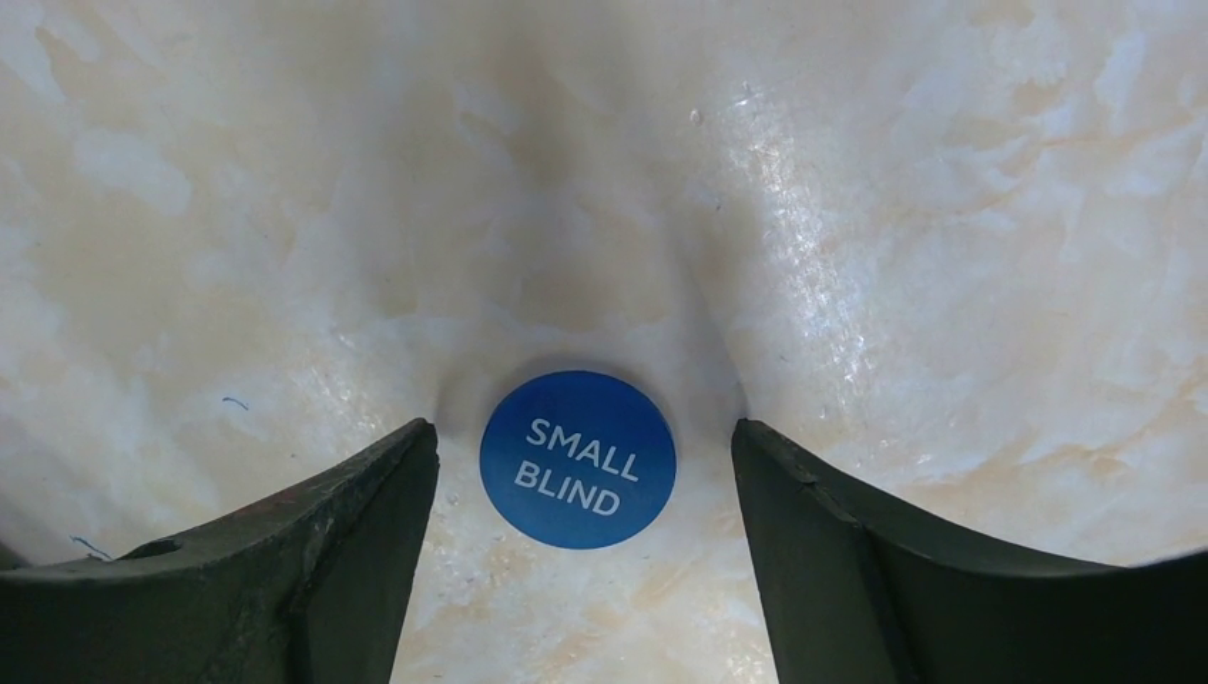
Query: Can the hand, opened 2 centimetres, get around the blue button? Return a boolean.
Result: false
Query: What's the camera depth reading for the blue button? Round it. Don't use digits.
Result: fifteen centimetres
